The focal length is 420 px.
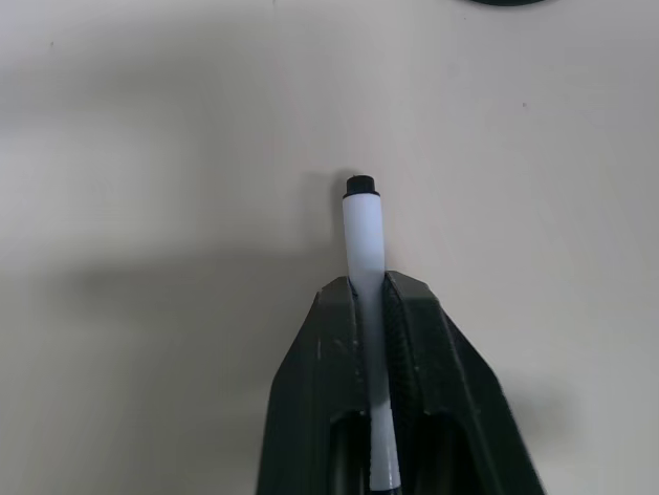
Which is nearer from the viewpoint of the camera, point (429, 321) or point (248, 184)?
point (429, 321)

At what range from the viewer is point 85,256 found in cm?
10.0

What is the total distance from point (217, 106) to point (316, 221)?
41 millimetres

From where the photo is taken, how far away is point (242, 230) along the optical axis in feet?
0.336

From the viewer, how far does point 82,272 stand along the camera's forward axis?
9.9cm

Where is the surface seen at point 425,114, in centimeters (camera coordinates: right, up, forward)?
(2.5, 3.5, 10.9)

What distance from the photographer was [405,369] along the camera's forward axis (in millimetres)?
66

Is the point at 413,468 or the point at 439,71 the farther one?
the point at 439,71

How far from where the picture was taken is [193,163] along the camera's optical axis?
10.5 centimetres

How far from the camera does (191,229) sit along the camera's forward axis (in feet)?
0.335

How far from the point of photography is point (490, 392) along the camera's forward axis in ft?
0.203

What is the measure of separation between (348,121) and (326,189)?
0.062 feet

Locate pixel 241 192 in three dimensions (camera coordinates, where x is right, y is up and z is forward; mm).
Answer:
(-22, 14, 104)

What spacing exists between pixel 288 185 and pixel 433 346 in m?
0.057

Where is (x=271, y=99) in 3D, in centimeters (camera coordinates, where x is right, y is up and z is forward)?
(-1.5, 3.9, 10.9)

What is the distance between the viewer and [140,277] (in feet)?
0.326

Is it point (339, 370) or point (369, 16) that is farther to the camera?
point (369, 16)

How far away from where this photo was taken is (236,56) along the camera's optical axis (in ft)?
0.363

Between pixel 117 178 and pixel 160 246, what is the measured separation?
2.1cm

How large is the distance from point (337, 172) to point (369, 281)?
30 mm

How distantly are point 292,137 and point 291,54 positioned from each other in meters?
0.024
